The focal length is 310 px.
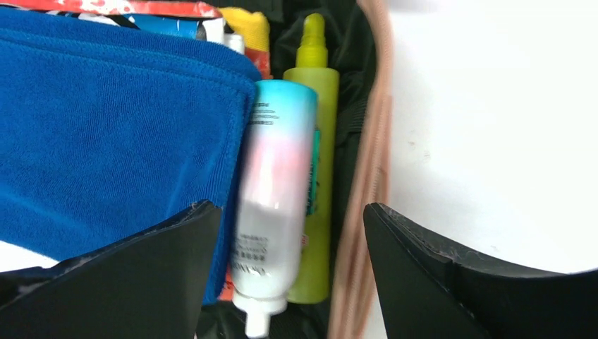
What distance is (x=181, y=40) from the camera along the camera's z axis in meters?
0.18

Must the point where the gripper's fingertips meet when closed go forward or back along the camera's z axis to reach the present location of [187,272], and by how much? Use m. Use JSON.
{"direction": "back", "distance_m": 0.041}

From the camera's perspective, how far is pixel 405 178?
0.28 metres

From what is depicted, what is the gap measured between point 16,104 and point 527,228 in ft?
1.33

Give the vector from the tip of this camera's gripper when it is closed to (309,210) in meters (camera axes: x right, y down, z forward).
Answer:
(0.012, 0.010, 0.063)

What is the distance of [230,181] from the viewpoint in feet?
0.56

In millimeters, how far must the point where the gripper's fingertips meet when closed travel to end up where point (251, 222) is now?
38

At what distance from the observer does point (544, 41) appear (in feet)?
0.90

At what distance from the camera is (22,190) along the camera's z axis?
0.19 metres

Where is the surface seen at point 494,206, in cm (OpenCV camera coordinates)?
(18.1, 3.4, 27.7)

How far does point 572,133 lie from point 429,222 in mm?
151

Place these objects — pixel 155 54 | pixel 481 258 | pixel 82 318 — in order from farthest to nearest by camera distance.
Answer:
pixel 155 54 → pixel 481 258 → pixel 82 318

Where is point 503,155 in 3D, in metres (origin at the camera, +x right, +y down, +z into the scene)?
(0.189, -0.013, 0.277)

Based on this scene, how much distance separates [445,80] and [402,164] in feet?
0.28

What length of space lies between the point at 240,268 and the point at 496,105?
265mm

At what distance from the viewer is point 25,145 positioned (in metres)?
0.19

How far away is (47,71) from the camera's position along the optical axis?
185mm

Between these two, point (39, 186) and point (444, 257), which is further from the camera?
point (39, 186)

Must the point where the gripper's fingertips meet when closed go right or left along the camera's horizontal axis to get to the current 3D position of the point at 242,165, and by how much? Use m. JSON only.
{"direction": "left", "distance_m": 0.029}

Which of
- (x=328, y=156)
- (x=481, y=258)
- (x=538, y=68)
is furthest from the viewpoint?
(x=538, y=68)

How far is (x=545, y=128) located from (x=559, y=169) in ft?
0.13

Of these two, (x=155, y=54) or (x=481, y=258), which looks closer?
(x=481, y=258)

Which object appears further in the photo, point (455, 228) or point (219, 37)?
point (455, 228)

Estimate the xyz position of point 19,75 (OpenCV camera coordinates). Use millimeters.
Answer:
(-173, -59, 189)

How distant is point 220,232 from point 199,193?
25 mm

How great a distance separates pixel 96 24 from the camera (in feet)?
0.59

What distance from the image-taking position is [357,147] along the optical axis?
199 mm
